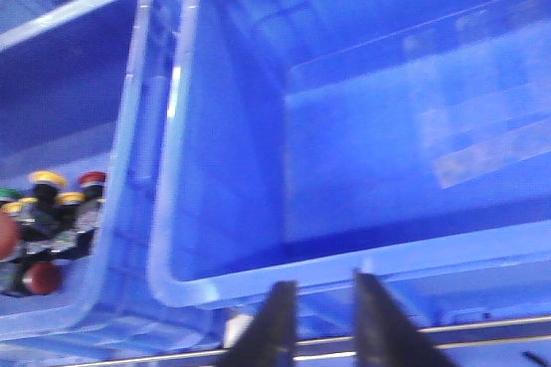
**How far apart sideways are the gripper tips and the blue crate at (414, 118), and in what direction in millimeters? Spell it out.**
ninety-two millimetres right

**how far till the fingertips are even with the blue crate at (414, 118)
Measure in millimeters. Spell it out.**
three hundred seventy-seven millimetres

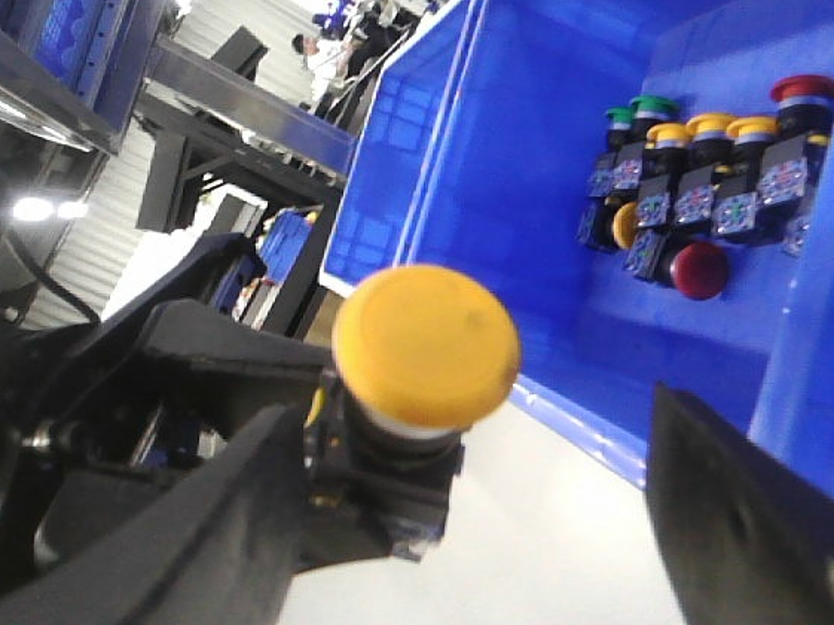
**How far apart sideways are the gripper tips and the yellow button at (427, 350), and in what direction in millimeters? Spell it out.**
ten millimetres left

**how far till the fingertips are even with the yellow button at (427, 350)
Measure in millimeters. Spell it out.**
thirty-four millimetres

